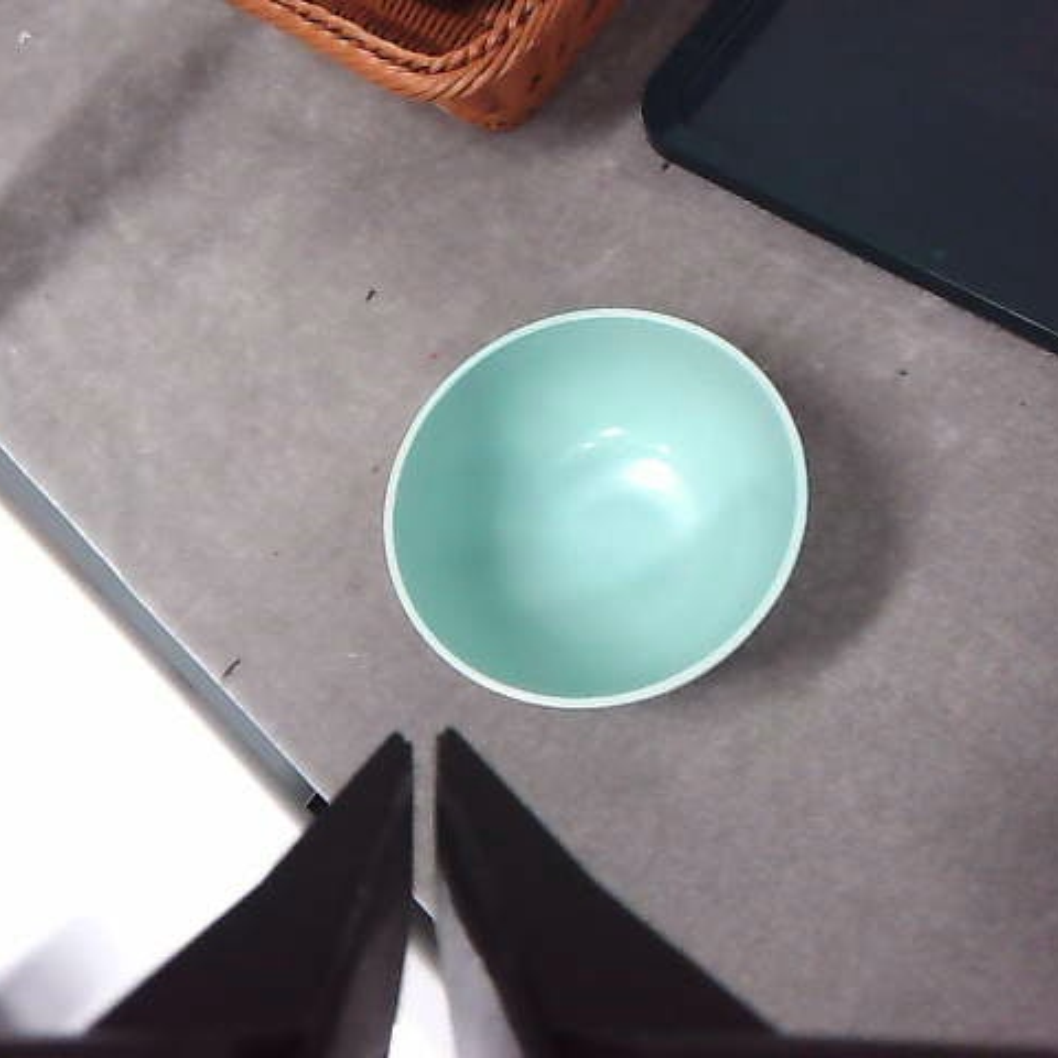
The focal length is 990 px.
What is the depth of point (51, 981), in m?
0.353
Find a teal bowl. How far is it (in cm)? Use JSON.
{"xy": [600, 483], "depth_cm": 33.4}
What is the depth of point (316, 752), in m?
0.345
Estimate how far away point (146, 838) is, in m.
0.357
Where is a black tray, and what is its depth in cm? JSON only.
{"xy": [926, 133], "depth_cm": 33.4}
